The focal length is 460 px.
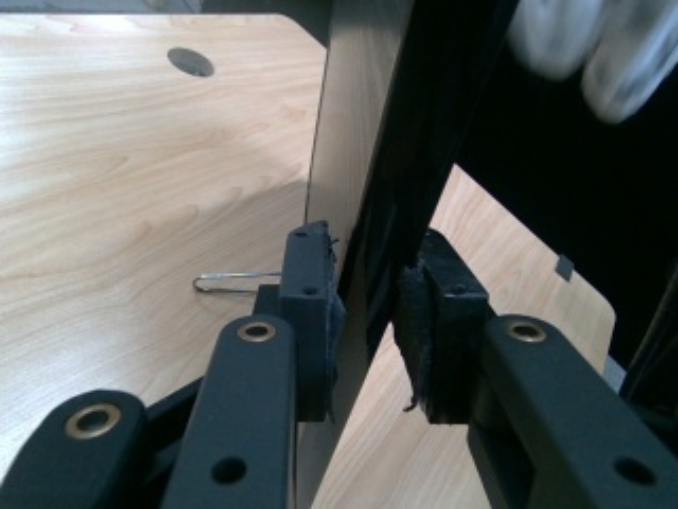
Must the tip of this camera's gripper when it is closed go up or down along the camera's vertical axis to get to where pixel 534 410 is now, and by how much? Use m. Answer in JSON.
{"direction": "down", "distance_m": 0.018}

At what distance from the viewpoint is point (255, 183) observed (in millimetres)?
396

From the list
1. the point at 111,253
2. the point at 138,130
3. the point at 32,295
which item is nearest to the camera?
the point at 32,295

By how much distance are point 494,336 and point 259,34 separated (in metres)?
0.596

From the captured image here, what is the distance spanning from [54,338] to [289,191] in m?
0.227

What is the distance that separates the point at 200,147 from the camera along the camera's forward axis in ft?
1.281

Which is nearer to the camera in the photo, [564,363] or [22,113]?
[564,363]

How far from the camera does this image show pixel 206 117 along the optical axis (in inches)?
16.61

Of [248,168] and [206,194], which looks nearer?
[206,194]

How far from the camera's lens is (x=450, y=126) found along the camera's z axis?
0.241 ft

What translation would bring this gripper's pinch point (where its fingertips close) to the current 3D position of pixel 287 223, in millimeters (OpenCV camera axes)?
(-48, -28, 272)

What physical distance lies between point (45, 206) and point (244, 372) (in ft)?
0.925

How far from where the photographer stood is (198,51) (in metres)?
0.486

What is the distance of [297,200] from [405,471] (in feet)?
0.763

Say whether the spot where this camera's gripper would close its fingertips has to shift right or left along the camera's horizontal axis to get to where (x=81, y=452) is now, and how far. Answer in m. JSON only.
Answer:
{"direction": "left", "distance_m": 0.035}

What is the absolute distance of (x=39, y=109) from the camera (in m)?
0.330

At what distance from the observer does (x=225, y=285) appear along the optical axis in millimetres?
315

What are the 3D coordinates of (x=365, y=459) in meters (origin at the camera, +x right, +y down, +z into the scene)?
(0.016, 0.126, 0.284)

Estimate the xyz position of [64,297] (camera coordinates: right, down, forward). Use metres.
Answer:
(-0.157, 0.025, 0.254)

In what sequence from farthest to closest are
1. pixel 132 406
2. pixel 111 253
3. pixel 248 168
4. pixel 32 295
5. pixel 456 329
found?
1. pixel 248 168
2. pixel 111 253
3. pixel 32 295
4. pixel 456 329
5. pixel 132 406

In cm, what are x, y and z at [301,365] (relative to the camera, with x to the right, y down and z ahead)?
(-0.7, 2.0, 8.3)

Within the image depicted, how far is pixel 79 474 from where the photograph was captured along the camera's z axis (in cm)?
5.0

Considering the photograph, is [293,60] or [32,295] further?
[293,60]

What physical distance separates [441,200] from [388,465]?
323 millimetres

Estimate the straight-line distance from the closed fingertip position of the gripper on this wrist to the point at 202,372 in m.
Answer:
0.189

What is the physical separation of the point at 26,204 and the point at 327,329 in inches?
10.95

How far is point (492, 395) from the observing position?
0.075m
